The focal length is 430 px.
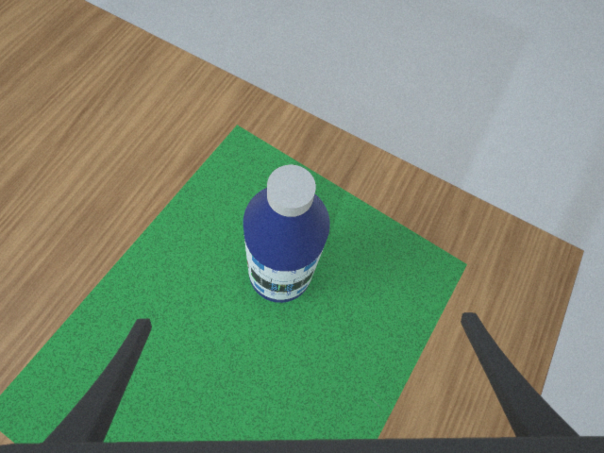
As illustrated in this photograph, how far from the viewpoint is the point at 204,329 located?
0.410 meters

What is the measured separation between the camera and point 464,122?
5.058 ft

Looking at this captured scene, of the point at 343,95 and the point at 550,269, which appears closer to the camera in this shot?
the point at 550,269

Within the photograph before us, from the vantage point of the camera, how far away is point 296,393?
1.300 feet

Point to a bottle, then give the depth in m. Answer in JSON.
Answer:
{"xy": [285, 234], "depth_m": 0.284}

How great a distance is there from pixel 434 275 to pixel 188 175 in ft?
0.946

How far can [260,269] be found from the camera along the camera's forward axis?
0.338 m

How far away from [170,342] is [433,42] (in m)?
1.645

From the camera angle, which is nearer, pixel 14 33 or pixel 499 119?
pixel 14 33

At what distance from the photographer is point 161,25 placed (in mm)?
1596

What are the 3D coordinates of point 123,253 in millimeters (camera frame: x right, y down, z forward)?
(-183, 28, 432)

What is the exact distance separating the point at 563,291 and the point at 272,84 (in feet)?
4.212

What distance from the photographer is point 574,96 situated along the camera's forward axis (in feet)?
5.343

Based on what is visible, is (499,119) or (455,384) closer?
(455,384)

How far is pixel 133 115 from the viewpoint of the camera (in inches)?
19.45

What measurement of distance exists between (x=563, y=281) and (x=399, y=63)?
1.344m

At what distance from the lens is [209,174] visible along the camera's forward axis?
0.474 metres

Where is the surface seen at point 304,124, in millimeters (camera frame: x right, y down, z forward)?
(2, -122, 509)
